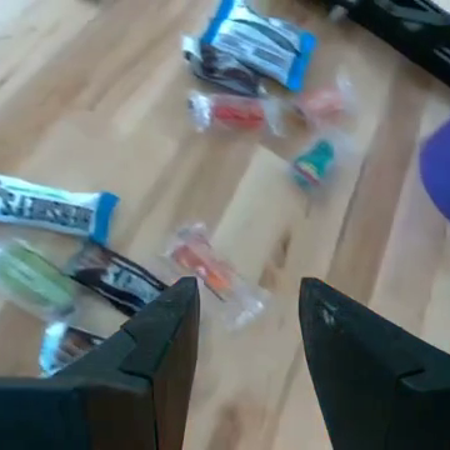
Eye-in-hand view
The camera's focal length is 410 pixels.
If a scanner bar swept this photo starting at its right side, which would it pass over later, the dark wrapper or the blue bar at x=33, y=208?
(a) the blue bar (b) the dark wrapper
Answer: a
Copying the photo's arrangement of the dark wrapper and the blue bar at x=33, y=208 onto a shelf, which side would the blue bar at x=33, y=208 occupy, left or right?
(a) right (b) left
Answer: b
If I put my fingers on the right side of the orange-red sweet at x=211, y=268, from the camera's view, are they between the orange-red sweet at x=211, y=268 and the small green sweet at x=318, y=160?
(a) no (b) yes
Answer: b
Of the two sideways gaps around the small green sweet at x=318, y=160, is the gap to the left border the smaller one?
(a) yes (b) no
Answer: b
